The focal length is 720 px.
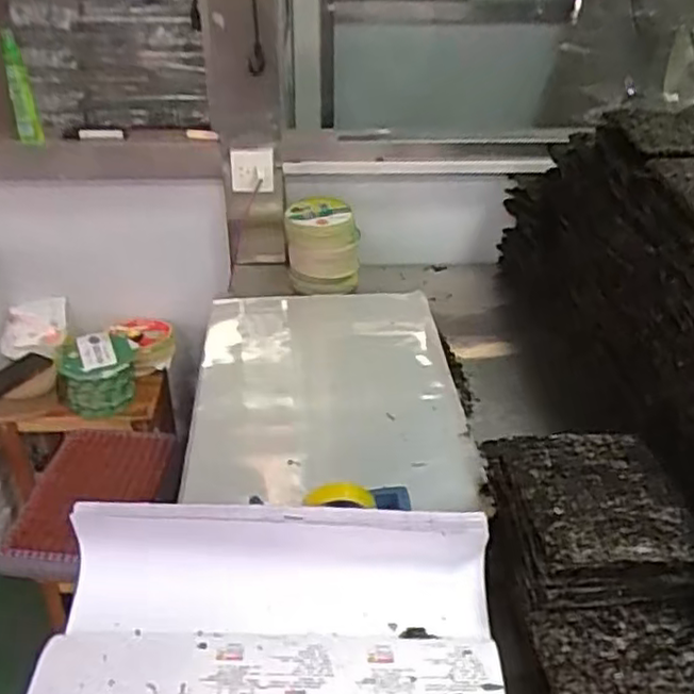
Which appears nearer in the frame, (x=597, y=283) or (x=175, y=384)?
(x=597, y=283)

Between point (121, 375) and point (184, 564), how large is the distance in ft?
2.465

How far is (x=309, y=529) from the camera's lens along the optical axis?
0.814 metres

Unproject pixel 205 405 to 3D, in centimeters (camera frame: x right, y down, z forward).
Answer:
(-24.0, 9.9, 123.0)

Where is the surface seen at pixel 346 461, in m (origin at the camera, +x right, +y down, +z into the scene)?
(-0.001, 0.194, 1.226)

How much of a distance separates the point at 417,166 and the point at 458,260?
269mm

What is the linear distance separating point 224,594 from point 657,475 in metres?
0.516

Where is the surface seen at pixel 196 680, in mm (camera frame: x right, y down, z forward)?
(-152, 336, 728)

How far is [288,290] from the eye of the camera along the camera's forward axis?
5.008 feet

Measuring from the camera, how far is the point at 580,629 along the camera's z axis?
0.751 meters

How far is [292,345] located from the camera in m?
1.563

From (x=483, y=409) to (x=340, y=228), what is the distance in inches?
19.24

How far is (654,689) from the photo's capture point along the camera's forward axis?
698mm

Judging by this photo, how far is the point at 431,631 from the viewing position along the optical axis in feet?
2.671

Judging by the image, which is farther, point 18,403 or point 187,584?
point 18,403

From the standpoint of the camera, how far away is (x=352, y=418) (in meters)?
1.199

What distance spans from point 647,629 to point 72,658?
0.599 metres

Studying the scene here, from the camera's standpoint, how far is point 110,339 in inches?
61.37

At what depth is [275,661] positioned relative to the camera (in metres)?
0.745

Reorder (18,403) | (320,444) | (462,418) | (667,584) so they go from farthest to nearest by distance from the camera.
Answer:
(18,403), (320,444), (462,418), (667,584)

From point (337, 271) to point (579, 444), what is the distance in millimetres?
720

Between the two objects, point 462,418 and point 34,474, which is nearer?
point 462,418

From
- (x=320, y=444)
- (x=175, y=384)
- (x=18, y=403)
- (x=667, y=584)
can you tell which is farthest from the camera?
(x=175, y=384)
